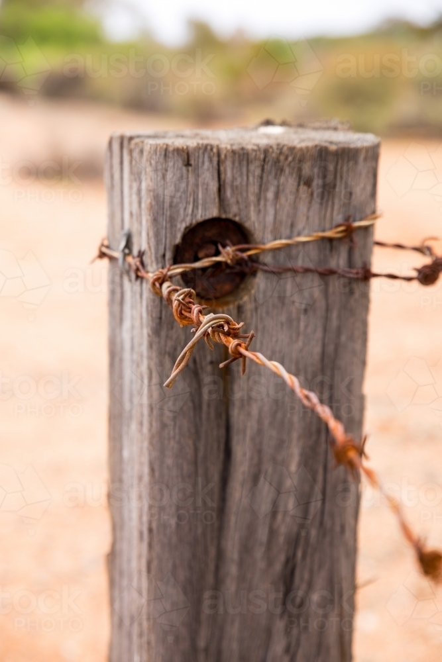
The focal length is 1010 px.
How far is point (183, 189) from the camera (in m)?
0.555
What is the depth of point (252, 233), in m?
0.567
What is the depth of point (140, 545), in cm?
61.6
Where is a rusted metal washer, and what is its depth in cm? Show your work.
Pixel: (209, 248)
Endpoints: (209, 300), (213, 218)
Apparent span = √((213 - 209)² + (300 - 218)²) = 82 px
Real span ≈ 4.6 cm
Depth = focal length × real span / apparent span = 1010 × 4.6 / 82 = 56.7 cm
